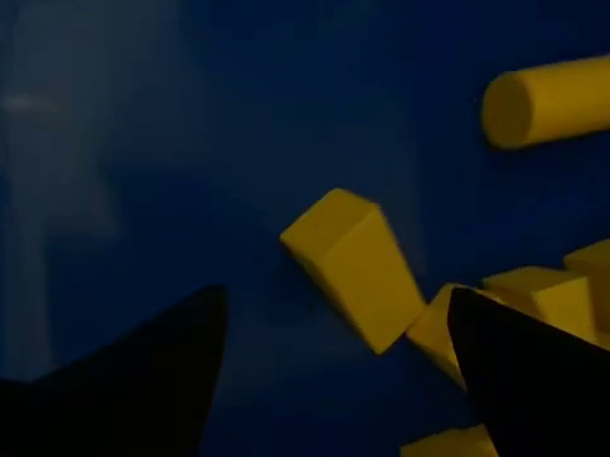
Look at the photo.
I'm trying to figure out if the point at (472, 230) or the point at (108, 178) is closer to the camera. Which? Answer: Closer: the point at (108, 178)
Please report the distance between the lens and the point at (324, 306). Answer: 6.3 inches.
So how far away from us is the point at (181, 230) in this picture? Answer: Roughly 5.7 inches from the viewpoint.
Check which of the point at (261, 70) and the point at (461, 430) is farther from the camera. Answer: The point at (461, 430) is further.
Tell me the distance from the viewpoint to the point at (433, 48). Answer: Depth: 6.6 inches.
